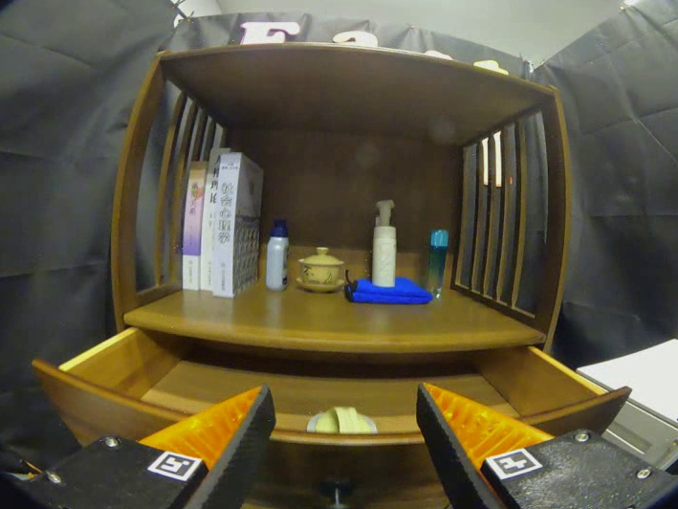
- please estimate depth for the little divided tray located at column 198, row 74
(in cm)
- There isn't a little divided tray in this view.
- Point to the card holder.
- I can't see the card holder here.
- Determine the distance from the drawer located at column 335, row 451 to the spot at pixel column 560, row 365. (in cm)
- Somewhere around 27.7 centimeters.
